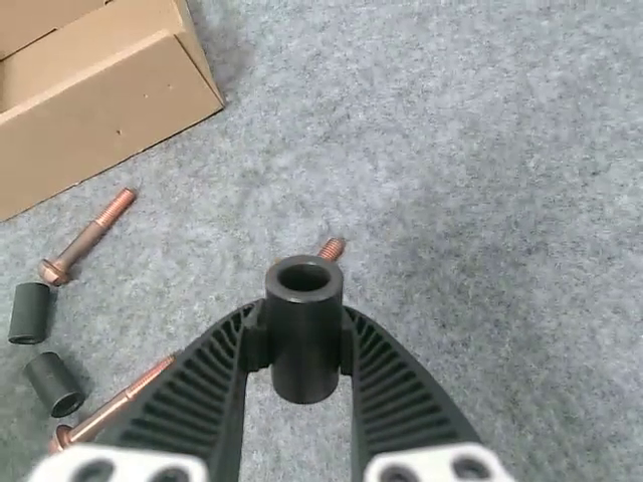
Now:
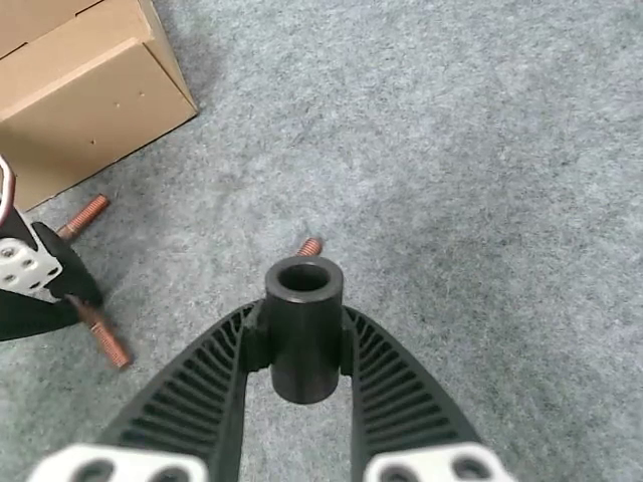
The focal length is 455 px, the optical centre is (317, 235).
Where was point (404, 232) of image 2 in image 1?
[427, 236]
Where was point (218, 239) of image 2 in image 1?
[241, 236]
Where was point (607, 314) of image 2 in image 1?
[633, 329]
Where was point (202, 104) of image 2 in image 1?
[228, 98]
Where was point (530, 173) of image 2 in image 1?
[559, 181]
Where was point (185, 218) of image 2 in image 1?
[208, 212]
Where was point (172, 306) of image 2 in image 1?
[192, 300]
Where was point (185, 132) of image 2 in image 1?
[210, 125]
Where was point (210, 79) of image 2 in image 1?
[237, 73]
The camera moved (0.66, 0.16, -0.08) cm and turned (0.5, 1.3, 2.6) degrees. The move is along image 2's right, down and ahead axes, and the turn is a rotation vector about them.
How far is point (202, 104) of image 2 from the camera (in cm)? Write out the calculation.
In image 1: (228, 98)
Lens distortion: small
Corrected for the turn = (228, 98) rotated by (-0.5, -1.3, -2.6) degrees = (211, 106)
Parallax in x = 211 - 202 = 9 px, too small to triangulate
Estimated depth ≈ 31.8 cm
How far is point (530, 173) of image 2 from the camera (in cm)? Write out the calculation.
In image 1: (559, 181)
Lens distortion: small
Corrected for the turn = (559, 181) rotated by (-0.5, -1.3, -2.6) degrees = (543, 175)
Parallax in x = 543 - 530 = 13 px
Pixels from centre = 543 - 317 = 226 px
Depth = (focal length * move right - pixels from centre * move ahead) / parallax = (455 * 0.66 - 226 * (-0.08)) / 13 = (300.3 - (-18.08)) / 13 = 318.38 / 13 = 24.5 cm
